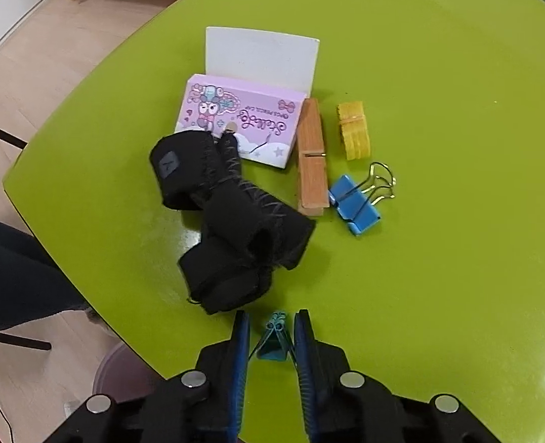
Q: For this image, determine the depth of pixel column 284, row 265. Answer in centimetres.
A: Looks like 11.5 centimetres.
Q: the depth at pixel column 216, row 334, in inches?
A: Close to 5.2 inches.
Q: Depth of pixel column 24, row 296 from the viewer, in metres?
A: Its depth is about 0.245 metres.
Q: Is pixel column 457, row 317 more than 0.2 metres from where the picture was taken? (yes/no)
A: No
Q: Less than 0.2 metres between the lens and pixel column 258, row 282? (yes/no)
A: Yes
